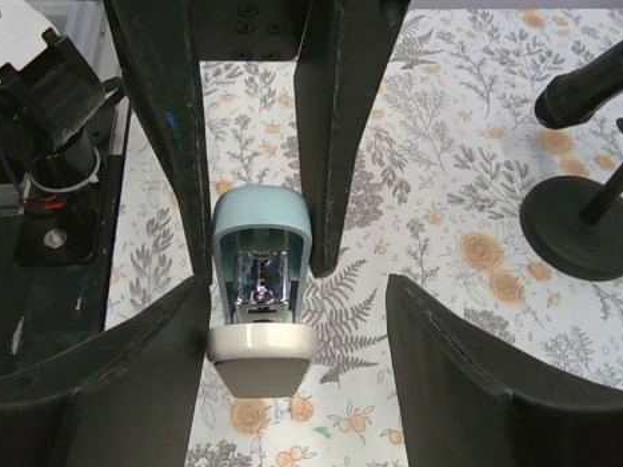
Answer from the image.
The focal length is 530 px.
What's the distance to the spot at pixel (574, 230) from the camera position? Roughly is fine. Approx. 488 millimeters
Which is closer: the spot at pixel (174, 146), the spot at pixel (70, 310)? The spot at pixel (174, 146)
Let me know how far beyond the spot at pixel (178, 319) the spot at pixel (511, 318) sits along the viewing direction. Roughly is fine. Approx. 342 millimeters
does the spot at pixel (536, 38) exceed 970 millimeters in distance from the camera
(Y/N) N
